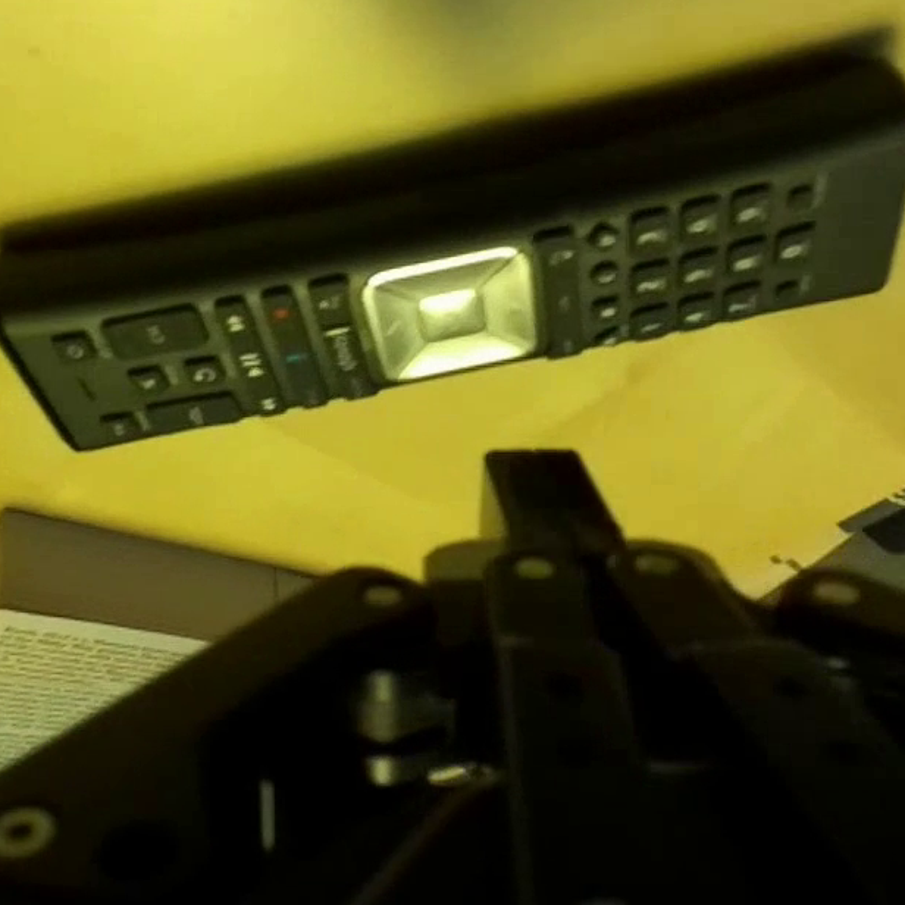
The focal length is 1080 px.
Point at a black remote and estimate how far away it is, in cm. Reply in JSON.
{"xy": [683, 209], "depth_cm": 21.0}
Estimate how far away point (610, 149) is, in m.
0.215
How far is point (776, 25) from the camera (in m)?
0.211
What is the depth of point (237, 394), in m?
0.240
